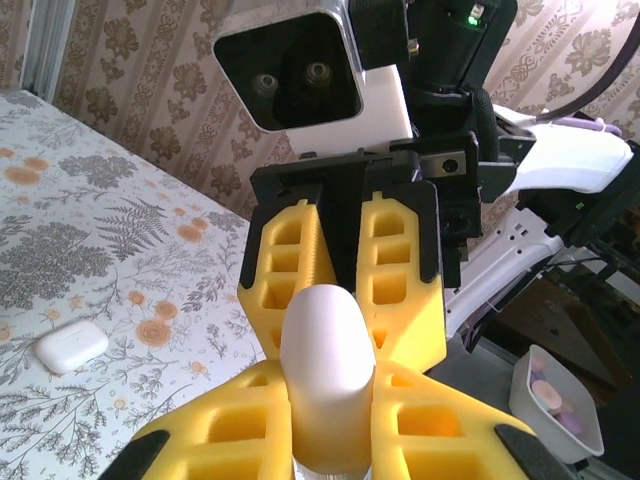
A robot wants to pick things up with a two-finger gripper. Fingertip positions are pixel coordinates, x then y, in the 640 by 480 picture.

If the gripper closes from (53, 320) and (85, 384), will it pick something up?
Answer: Yes

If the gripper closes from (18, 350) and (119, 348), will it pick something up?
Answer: Yes

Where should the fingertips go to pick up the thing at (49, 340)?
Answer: [[54, 328], [93, 371]]

